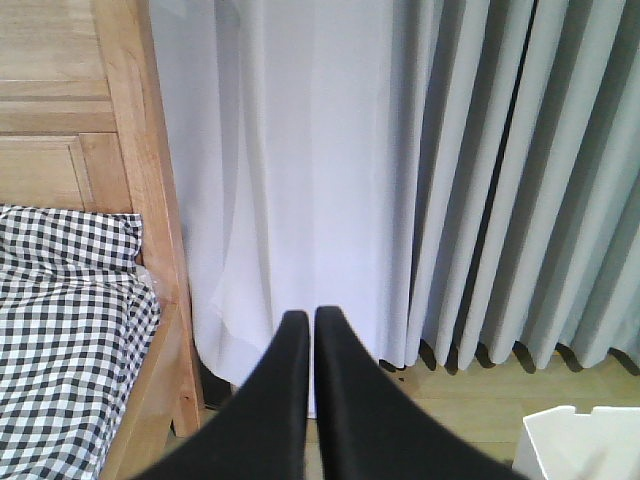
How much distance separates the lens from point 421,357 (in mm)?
1408

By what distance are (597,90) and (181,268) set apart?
0.896m

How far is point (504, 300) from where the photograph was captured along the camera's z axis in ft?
4.108

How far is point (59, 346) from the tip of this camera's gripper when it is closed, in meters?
0.675

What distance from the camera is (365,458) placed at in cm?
6.2

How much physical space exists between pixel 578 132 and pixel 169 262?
86.0 cm

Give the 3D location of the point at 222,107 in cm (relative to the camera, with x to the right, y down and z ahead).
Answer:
(-16.5, -21.0, 93.3)

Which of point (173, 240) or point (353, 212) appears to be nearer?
point (173, 240)

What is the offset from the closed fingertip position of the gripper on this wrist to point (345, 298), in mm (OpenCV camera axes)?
(74, 138, 930)

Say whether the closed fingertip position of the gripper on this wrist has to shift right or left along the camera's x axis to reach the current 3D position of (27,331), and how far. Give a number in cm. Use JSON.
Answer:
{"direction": "left", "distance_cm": 39.2}

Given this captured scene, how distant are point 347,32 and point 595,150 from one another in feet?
2.011

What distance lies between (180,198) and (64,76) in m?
0.298

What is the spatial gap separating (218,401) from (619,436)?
0.868 meters

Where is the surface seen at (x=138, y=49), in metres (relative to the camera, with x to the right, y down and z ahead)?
(-0.258, -0.255, 0.748)

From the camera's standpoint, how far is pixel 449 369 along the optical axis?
1.373m

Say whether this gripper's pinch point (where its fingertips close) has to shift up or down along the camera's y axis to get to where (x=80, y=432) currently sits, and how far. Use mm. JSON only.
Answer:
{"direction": "down", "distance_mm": 222}

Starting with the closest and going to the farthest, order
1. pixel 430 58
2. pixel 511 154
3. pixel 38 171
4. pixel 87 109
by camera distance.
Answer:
pixel 87 109 < pixel 38 171 < pixel 430 58 < pixel 511 154

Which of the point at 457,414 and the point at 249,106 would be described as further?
the point at 457,414

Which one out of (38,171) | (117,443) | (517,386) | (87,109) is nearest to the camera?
(117,443)

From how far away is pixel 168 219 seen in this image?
884 mm

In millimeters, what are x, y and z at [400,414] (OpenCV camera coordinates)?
(13, 29, 75)

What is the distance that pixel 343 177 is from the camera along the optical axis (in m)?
0.953

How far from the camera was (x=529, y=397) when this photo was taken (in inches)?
50.86

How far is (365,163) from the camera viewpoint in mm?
940

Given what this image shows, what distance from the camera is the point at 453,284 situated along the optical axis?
1212 mm

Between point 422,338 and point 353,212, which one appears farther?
point 422,338

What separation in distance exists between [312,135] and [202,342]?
49.0 cm
